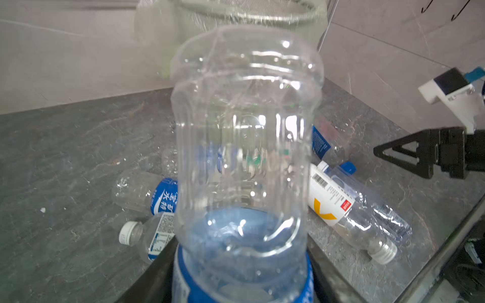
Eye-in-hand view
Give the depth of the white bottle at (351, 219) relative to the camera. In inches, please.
11.2 in.
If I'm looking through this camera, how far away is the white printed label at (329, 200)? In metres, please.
0.303 m.
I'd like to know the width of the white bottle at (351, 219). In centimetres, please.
6.2 cm.
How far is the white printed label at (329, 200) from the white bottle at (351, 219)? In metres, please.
0.041 m.
